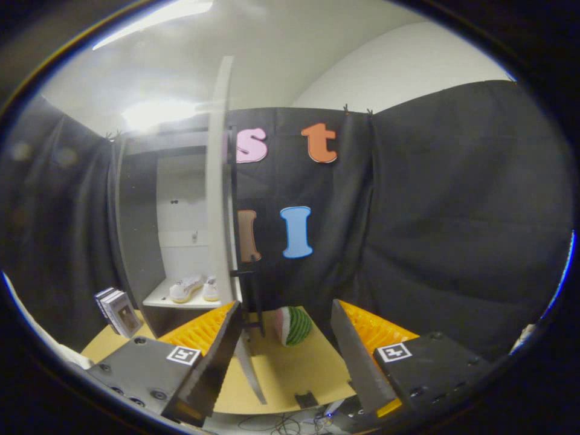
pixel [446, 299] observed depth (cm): 58
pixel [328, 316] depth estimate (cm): 114
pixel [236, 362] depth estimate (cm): 55
